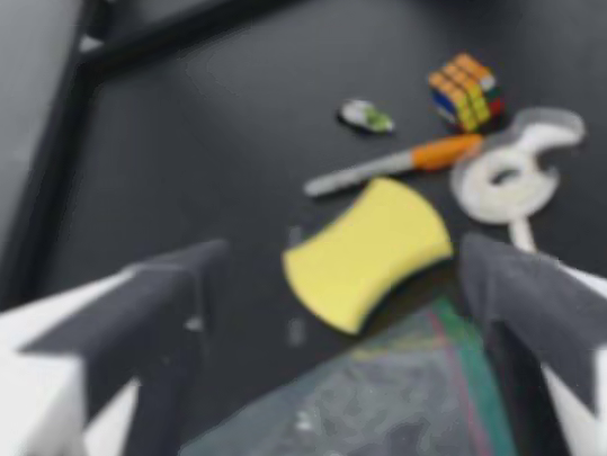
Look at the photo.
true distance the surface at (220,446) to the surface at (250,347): 7.7 cm.
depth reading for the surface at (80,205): 68.5 cm.
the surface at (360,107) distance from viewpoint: 56.5 cm.
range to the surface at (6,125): 72.8 cm.
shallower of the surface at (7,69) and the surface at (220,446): The surface at (220,446).
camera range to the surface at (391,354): 37.5 cm.
